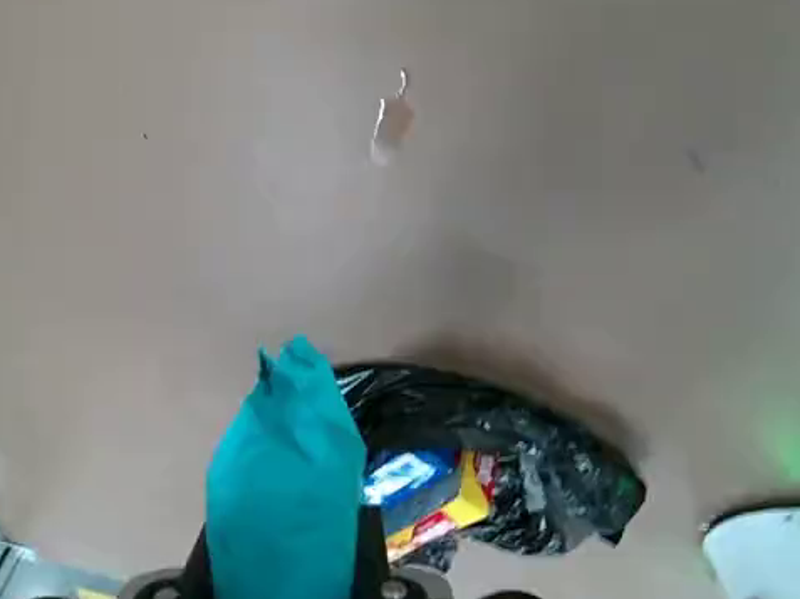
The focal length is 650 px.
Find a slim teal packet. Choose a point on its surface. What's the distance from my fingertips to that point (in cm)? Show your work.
Where the fingertips would meet: pixel (300, 531), depth ≈ 15.6 cm
Slim teal packet: pixel (287, 467), depth ≈ 12.5 cm
Forward = object depth - fingertip depth = 12.5 - 15.6 = -3.1 cm
Right of the fingertips ≈ -0.1 cm
Down from the fingertips ≈ -2.3 cm
Total distance = √(forward² + right² + down²) = √((-3.1)² + (-0.1)² + (-2.3)²) = 3.9 cm
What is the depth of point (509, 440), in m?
0.586
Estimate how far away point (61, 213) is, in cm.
57.5
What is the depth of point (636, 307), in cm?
52.7
